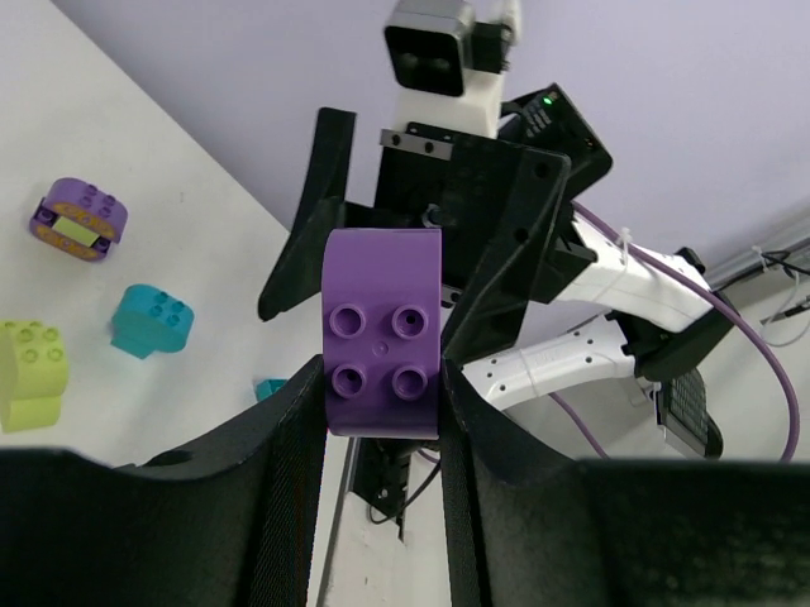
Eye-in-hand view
With the gripper fingers opening to 7 cm, is the purple lego at pixel (382, 331) narrow enough to fit between them? (yes/no) Yes.
How does the loose teal lego at pixel (151, 319) compare with the purple lego at pixel (382, 331) in distance from the camera? Answer closer or farther. farther
Taking the loose teal lego at pixel (151, 319) as reference, does the purple lego at pixel (382, 331) lie to the right or left of it in the picture? right
To put the purple lego at pixel (382, 331) where the lime-green lego at pixel (32, 373) is, should it go right or left in the photo? left
